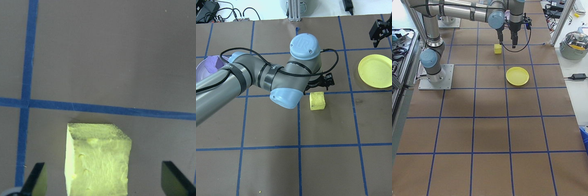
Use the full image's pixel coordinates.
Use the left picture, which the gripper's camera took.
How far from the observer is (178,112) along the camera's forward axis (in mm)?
257

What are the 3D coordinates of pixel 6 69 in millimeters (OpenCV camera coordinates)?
(-103, -32, 208)

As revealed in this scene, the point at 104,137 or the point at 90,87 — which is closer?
the point at 104,137

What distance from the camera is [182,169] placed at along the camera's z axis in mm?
269

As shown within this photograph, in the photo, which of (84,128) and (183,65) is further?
(183,65)

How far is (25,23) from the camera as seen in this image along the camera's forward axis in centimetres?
20.7

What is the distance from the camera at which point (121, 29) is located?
9.04 inches

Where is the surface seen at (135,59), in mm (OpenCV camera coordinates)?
(47, -49, 237)

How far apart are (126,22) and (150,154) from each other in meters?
0.17

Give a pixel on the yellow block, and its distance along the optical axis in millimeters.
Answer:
(97, 159), 180 millimeters

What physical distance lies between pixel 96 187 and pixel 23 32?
7.16 inches

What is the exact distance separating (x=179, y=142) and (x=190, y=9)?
0.571 ft

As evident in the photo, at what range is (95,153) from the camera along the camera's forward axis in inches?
7.03

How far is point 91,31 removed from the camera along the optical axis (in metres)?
0.22

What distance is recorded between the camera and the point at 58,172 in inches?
9.21

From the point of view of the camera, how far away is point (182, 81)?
25.3 cm

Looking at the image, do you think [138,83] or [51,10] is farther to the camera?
[138,83]

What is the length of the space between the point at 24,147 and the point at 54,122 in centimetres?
4.6
